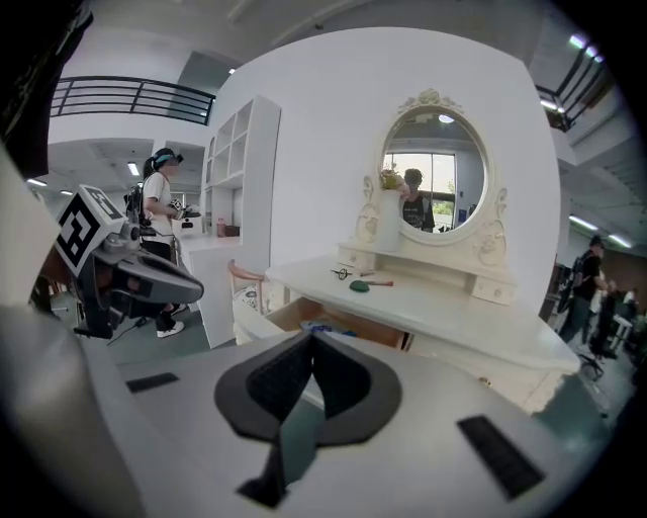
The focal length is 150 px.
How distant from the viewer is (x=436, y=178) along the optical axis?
20.14 inches

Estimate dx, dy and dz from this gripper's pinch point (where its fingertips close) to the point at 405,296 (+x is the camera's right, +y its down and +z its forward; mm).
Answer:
(258, 55, 281)

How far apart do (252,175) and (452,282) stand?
1287 millimetres

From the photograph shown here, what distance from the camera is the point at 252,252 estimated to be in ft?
3.58

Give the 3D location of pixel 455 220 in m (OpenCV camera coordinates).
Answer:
(0.573, -0.159, 0.494)

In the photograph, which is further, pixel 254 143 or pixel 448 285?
pixel 254 143

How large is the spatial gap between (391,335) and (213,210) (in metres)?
1.74

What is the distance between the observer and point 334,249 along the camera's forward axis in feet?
2.81

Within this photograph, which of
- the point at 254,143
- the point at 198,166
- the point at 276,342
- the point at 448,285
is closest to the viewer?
the point at 276,342

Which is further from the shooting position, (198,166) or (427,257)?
(198,166)

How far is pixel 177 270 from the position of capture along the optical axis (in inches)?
6.05

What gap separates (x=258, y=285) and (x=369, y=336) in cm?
54.5

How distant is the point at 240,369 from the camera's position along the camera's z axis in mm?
54

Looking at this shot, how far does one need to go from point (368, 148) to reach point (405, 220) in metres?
0.40

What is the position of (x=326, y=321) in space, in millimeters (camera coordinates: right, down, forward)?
(30, 204, 475)

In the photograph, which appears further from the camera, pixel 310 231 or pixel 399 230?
pixel 310 231

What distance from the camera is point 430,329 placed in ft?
0.84

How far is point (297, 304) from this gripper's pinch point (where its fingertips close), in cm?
36.6

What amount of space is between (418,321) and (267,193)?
117.1 cm

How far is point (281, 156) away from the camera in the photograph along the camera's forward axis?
1.00 meters

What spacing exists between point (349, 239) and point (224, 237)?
1.18m

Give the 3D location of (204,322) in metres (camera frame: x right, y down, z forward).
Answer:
(-0.770, 0.439, 0.871)

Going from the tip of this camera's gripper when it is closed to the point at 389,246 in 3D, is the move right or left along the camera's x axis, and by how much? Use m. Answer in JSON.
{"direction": "right", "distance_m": 0.294}

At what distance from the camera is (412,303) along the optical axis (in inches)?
13.94

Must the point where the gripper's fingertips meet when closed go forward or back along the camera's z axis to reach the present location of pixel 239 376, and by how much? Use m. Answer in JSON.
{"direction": "back", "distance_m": 0.058}

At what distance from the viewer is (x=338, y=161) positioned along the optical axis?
753 mm

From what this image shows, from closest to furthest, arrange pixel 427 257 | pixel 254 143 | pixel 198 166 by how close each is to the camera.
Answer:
pixel 427 257
pixel 254 143
pixel 198 166
